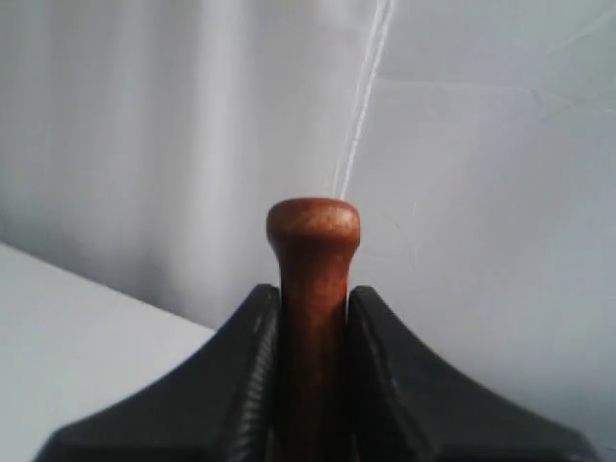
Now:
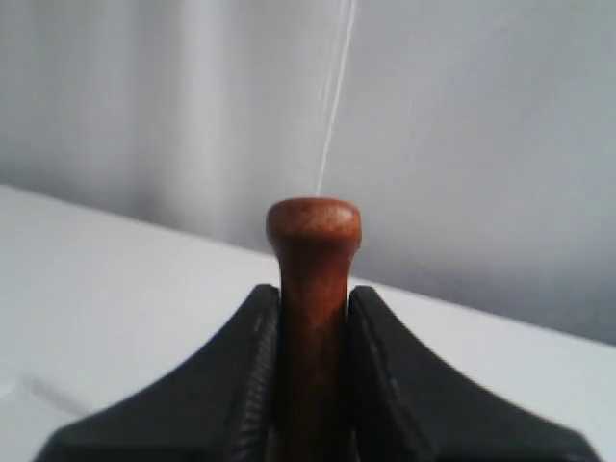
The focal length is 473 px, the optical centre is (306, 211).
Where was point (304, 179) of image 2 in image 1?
hidden
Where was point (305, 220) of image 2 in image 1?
moved
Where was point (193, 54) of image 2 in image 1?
[206, 146]
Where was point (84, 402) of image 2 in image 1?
out of view
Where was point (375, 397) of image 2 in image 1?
on the gripper
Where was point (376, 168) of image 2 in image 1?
[381, 267]
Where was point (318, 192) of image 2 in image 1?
hidden
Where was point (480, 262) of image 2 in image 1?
[484, 370]
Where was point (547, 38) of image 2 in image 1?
[553, 161]
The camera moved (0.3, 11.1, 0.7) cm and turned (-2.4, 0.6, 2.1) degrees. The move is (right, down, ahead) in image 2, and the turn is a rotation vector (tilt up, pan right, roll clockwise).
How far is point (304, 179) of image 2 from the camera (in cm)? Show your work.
Same point in image 1: hidden, so can't triangulate
Depth ≈ 72.3 cm
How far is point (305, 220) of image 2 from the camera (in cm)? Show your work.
Same point in image 1: it moved, so can't triangulate
Depth ≈ 11.0 cm
